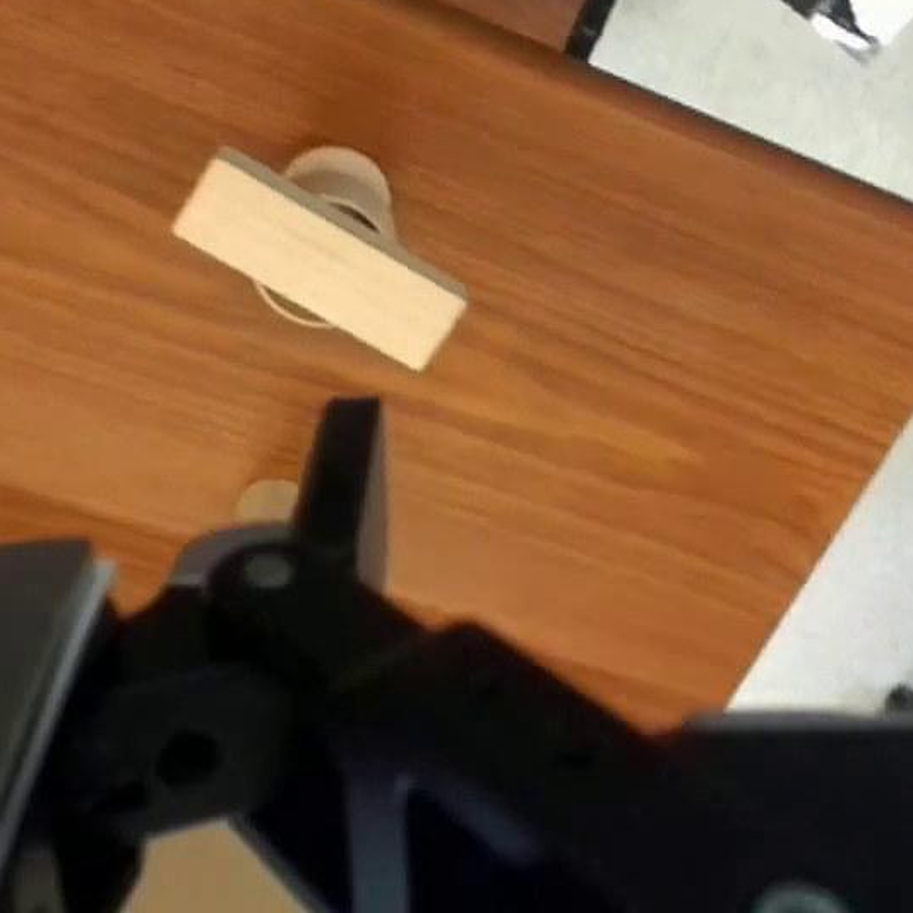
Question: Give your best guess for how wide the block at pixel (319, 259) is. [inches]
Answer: 1.3

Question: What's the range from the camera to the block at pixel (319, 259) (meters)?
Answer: 0.386

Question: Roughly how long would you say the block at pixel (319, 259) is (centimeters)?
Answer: 9.0

